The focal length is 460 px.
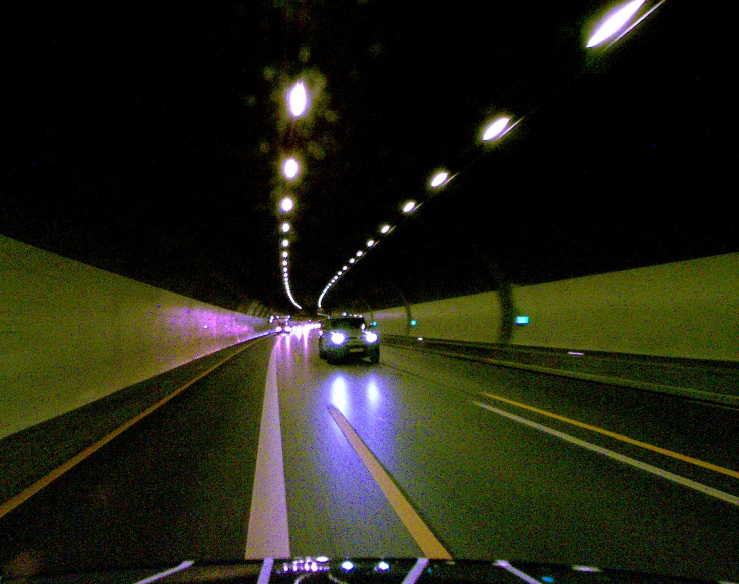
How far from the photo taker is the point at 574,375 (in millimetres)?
12171

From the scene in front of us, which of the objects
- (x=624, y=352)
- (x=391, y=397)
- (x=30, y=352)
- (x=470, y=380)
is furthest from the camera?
(x=624, y=352)

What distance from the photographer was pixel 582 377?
38.9 feet

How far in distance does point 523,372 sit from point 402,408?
20.5ft

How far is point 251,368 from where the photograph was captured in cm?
1729

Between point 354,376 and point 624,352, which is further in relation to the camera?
point 624,352

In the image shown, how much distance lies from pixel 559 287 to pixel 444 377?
10178 millimetres

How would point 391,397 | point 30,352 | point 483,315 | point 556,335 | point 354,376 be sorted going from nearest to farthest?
1. point 30,352
2. point 391,397
3. point 354,376
4. point 556,335
5. point 483,315

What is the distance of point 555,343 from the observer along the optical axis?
2254cm

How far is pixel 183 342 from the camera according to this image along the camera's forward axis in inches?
752

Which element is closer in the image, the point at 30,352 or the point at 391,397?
the point at 30,352

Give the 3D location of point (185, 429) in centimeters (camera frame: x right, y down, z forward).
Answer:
(-306, 227, 696)

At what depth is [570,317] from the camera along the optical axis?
2194cm

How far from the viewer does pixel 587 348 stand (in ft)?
67.2

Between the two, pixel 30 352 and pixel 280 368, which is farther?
pixel 280 368

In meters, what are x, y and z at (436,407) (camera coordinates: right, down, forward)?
(1.20, 2.29, 9.30)

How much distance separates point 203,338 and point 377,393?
16.2 m

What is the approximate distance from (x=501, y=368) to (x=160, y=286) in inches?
454

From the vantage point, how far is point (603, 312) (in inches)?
788

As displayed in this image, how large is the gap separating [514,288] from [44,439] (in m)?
23.5

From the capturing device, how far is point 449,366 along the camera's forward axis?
1772 cm

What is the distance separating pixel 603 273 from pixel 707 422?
11.9 meters

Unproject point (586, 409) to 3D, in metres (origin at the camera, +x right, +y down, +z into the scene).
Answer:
(3.84, 2.21, 9.38)
